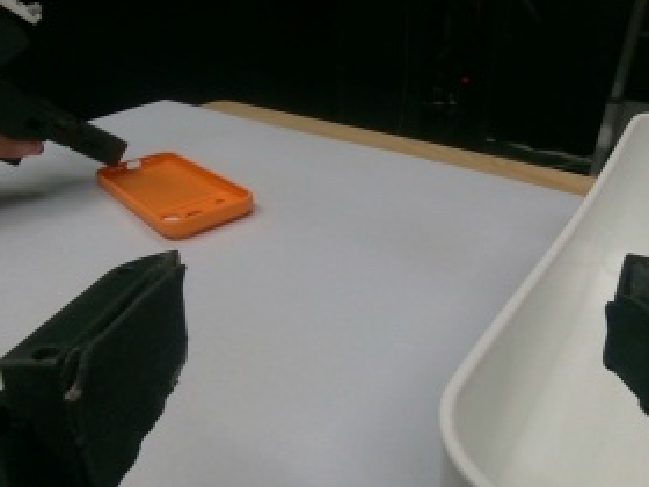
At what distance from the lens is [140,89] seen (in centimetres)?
131.5

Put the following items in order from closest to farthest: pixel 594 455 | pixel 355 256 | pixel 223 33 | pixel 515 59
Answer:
pixel 594 455, pixel 355 256, pixel 223 33, pixel 515 59

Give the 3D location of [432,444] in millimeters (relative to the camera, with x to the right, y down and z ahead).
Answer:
(45, 83, 205)

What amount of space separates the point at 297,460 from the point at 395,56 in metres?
1.489

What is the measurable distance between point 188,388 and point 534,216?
0.275 metres

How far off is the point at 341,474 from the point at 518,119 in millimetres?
2034

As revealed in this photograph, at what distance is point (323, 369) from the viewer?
0.799ft

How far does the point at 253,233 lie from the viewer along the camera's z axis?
1.194ft

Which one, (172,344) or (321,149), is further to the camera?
(321,149)

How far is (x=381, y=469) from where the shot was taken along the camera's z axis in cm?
19.5

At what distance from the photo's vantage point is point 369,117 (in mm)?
1651

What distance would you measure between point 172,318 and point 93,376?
0.075ft

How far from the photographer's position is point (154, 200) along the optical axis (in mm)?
412

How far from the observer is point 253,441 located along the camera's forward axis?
21.0 cm

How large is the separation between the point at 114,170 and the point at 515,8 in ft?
5.639

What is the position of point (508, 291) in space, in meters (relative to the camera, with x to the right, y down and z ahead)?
(0.109, 0.028, 0.294)

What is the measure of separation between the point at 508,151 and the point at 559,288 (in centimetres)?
204.2

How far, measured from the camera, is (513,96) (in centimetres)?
189.1

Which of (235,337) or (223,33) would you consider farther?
(223,33)

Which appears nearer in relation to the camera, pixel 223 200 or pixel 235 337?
pixel 235 337

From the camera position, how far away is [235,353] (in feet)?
0.838

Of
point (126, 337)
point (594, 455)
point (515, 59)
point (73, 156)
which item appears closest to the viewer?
point (126, 337)

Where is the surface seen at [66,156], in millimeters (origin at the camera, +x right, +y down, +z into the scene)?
(-256, -86, 510)
